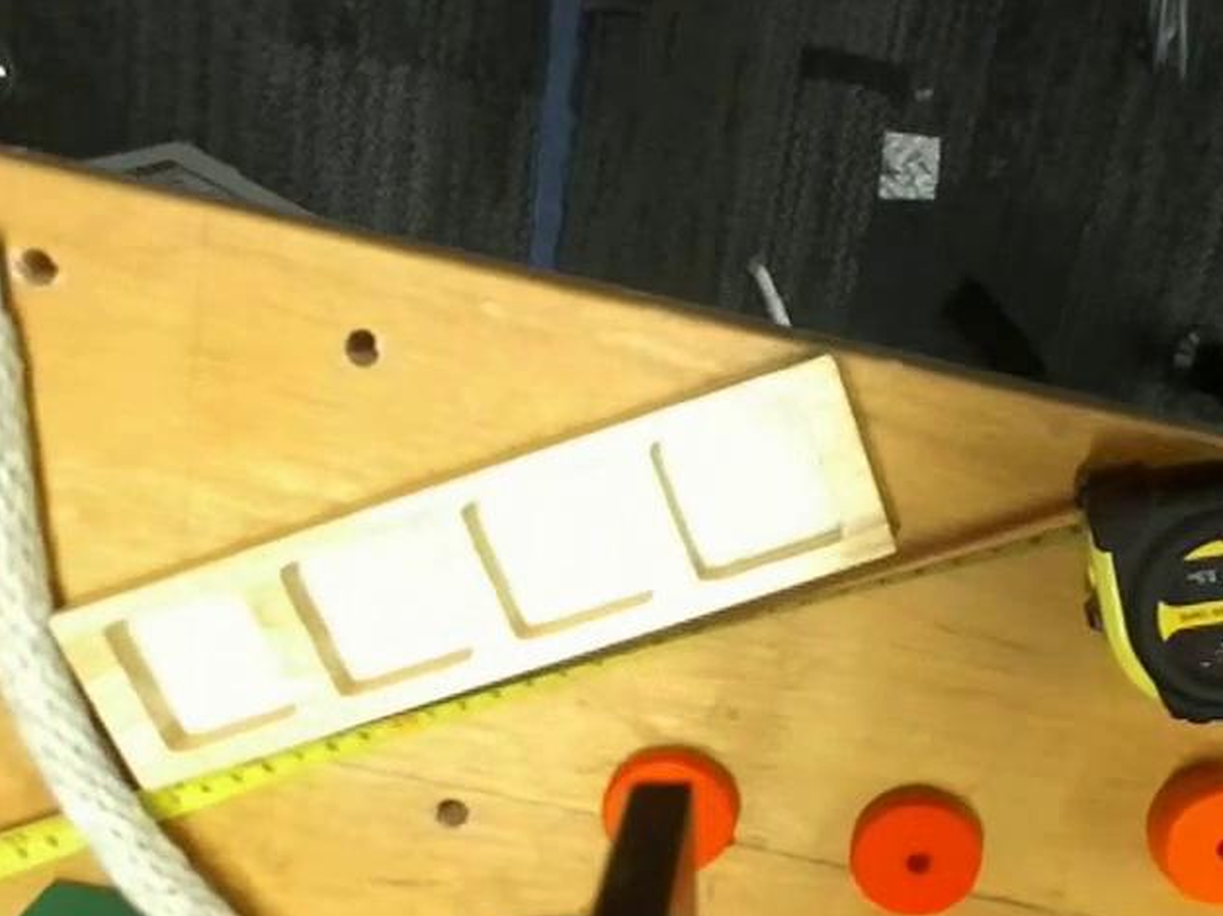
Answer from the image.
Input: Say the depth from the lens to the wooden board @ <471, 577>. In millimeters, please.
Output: It's 373 mm away.
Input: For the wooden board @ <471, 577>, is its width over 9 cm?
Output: no
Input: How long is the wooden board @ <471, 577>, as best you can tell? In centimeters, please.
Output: I make the wooden board @ <471, 577> about 21.3 cm.
